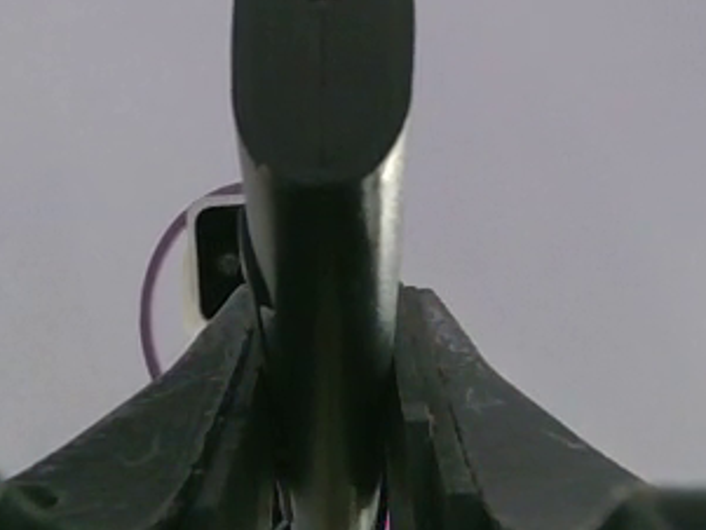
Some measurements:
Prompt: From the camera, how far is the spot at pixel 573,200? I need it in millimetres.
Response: 899 mm.

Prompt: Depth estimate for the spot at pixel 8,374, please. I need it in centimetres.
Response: 86.8 cm.

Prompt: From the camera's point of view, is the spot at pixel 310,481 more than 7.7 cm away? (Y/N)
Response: Y.

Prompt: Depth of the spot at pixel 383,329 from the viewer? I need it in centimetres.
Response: 9.7 cm.

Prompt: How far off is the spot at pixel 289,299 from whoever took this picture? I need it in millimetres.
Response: 89 mm.

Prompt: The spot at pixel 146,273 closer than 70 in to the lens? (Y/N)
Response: Y.

